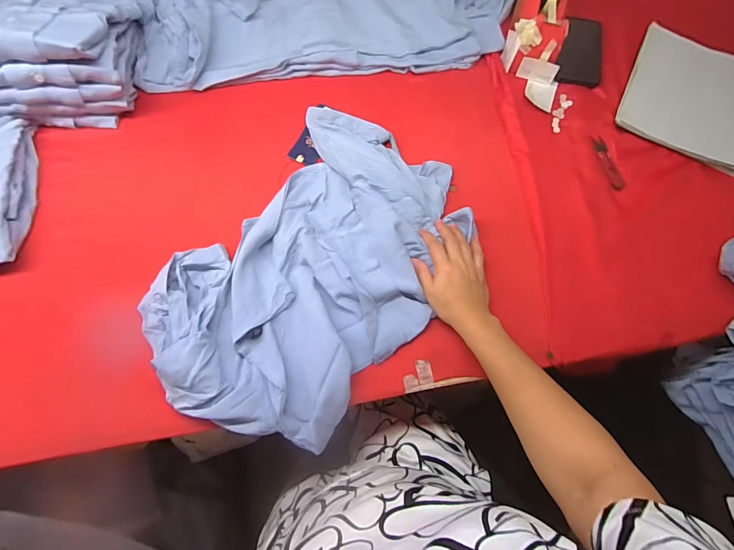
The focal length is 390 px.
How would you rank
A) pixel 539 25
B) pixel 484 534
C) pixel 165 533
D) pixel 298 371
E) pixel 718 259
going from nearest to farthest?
1. pixel 484 534
2. pixel 298 371
3. pixel 718 259
4. pixel 539 25
5. pixel 165 533

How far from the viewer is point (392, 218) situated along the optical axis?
52.5 cm

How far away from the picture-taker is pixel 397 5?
0.710 meters

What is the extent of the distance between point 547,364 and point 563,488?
0.170 meters

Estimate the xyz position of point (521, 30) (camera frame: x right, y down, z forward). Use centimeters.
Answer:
(25.6, -40.6, 64.0)

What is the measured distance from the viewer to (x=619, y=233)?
56.5 centimetres

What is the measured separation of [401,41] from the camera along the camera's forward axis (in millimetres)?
700

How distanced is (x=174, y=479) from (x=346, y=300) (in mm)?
772

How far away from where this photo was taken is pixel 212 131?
66.3 cm

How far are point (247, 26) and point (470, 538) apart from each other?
0.823 meters

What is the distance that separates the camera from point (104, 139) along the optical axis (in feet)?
1.983

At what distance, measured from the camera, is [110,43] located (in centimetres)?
56.9

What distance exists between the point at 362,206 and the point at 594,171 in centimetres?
38.3

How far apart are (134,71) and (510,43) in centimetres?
64.2

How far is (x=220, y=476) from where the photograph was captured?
3.291 feet

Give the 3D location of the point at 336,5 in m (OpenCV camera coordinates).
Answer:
(-0.058, -0.508, 0.725)

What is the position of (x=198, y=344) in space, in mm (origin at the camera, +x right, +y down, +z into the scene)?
(-202, 83, 463)

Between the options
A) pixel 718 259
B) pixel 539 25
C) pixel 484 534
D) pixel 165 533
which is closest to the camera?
pixel 484 534

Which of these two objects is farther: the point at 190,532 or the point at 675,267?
the point at 190,532

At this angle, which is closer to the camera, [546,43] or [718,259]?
[718,259]

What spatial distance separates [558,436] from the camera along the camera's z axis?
1.260ft

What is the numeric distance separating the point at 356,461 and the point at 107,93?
66.0cm

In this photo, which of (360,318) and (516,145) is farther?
(516,145)
